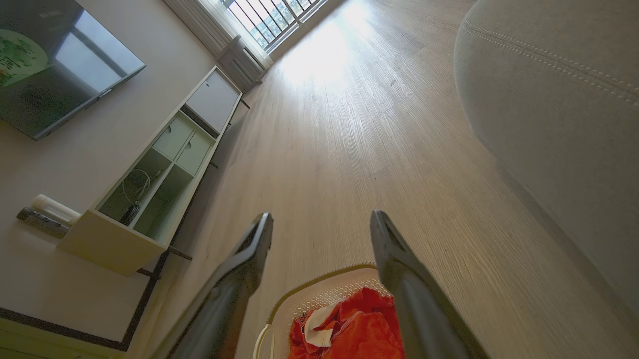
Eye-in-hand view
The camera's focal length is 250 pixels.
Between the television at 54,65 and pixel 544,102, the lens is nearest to pixel 544,102.
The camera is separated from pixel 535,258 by 0.418 m.
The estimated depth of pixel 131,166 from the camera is 1.308 m.
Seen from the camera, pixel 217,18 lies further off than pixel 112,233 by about 1.876 m.
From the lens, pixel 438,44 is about 1.043 m away.
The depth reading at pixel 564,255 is 0.395 m.
